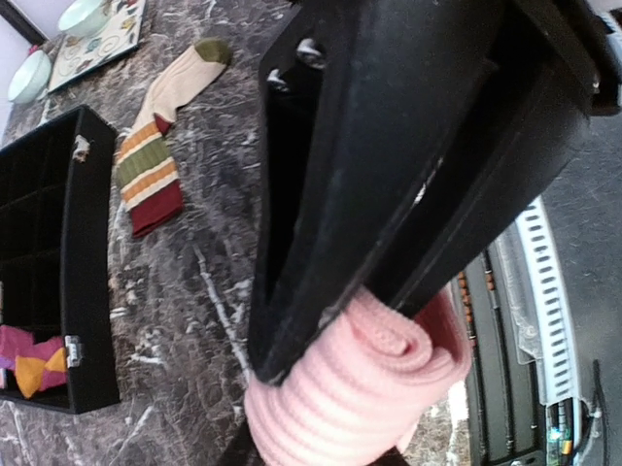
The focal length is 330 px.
wrist frame vert delta from the tool axis to the pink fabric at <353, 398>: up by 4.1 cm
hand-frame displacement to the black case at <54, 188>: left by 30.6 cm, up by 0.5 cm, forward by 25.6 cm
the pink fabric at <353, 398> left/right from fingers: right by 0.6 cm
the sock at <148, 175> from gripper fingertips: 34.8 cm
